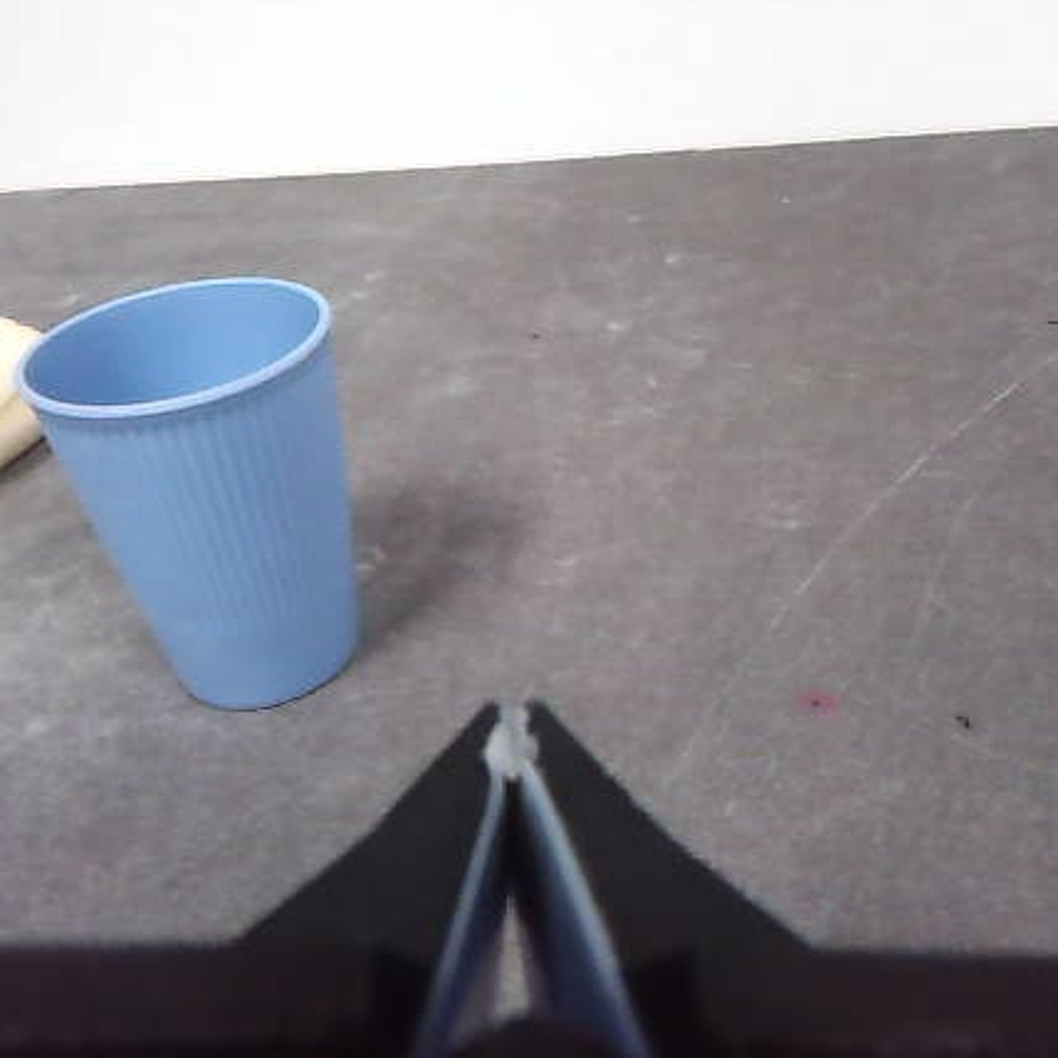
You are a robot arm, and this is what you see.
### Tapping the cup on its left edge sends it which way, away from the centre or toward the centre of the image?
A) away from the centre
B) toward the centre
B

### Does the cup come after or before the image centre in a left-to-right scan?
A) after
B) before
B

